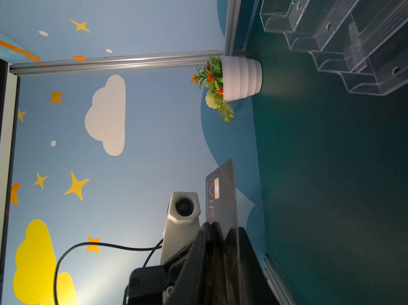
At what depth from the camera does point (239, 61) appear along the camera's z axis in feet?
1.542

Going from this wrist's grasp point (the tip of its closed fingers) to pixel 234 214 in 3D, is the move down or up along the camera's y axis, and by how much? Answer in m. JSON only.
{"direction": "up", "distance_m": 0.017}

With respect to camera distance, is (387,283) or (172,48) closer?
(387,283)

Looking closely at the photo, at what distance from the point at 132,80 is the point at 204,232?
76.2 centimetres

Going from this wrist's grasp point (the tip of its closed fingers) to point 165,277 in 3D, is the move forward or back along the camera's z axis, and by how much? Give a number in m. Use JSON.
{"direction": "forward", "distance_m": 0.043}

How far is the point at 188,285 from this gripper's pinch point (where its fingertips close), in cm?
3.5

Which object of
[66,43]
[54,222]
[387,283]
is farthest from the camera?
[54,222]

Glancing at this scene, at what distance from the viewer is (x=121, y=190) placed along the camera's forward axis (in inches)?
27.27

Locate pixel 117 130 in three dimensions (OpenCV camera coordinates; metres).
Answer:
(-0.344, -0.087, 0.708)

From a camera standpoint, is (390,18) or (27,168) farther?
(27,168)

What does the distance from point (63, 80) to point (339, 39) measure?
0.938 meters

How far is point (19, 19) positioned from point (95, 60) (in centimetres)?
21.3

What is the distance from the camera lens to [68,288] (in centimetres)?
68.4

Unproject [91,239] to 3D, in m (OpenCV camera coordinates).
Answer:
(-0.412, 0.299, 0.689)

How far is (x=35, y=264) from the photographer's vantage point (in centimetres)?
69.7

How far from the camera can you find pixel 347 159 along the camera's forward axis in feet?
0.641

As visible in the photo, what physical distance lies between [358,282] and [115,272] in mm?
735

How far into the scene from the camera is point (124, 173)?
0.696 meters

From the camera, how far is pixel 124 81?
0.718m

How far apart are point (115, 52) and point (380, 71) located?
2.580 ft

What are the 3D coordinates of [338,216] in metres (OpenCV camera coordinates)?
(0.180, 0.080, 0.225)

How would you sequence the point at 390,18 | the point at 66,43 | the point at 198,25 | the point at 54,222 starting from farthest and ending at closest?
the point at 54,222, the point at 66,43, the point at 198,25, the point at 390,18

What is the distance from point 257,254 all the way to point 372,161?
22.99 inches

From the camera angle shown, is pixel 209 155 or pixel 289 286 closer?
pixel 289 286

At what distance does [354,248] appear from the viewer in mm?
202

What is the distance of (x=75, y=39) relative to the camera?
0.595 meters

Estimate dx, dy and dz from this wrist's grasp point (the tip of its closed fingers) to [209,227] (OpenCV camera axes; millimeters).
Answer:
(-2, -4, 1)
